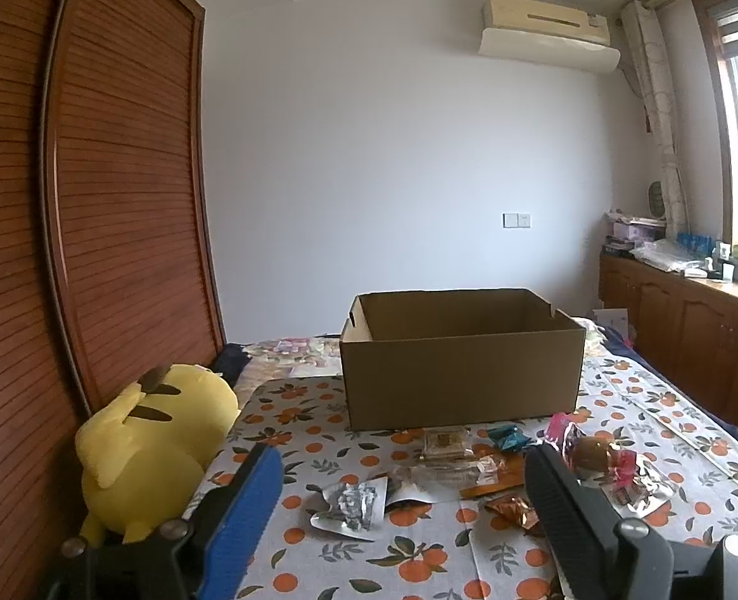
[request] How far does the camera sit from the orange-print tablecloth seen at (409, 567)? (in cm) Leave out the unit.
[reply] 26
[request] The point at (458, 485) and the yellow plush toy seen at (149, 440): which is further from the camera?
[reply] yellow plush toy seen at (149, 440)
[request] Is the open cardboard box seen at (463, 364) out past 92 centimeters from the camera?
[reply] no
[request] Camera-to-point at (246, 70) range? (in cm) Leave out the unit.
[reply] 200
[request] Is the point at (109, 498) or the point at (329, 144) the nearer one?
[reply] point at (109, 498)
[request] How far does the point at (623, 170) lie from the point of view of this shot? (in cm) Leave out the unit.
[reply] 204
[request] what's the real distance the open cardboard box seen at (463, 364) to the orange-print tablecloth seen at (409, 567)
(in cm) Leave out the unit.
[reply] 25
[request] What is the distance between the yellow plush toy seen at (149, 440) and the point at (329, 144), measured point to point? (in cm) Leave out the unit.
[reply] 191
